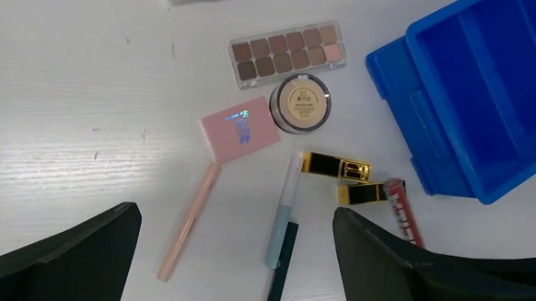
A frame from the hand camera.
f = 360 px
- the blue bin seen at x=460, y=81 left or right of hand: Right.
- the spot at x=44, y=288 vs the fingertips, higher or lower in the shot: Lower.
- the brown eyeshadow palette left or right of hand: Right.
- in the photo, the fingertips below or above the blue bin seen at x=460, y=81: Below.
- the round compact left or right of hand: Right.
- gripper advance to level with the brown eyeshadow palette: 265 millimeters.
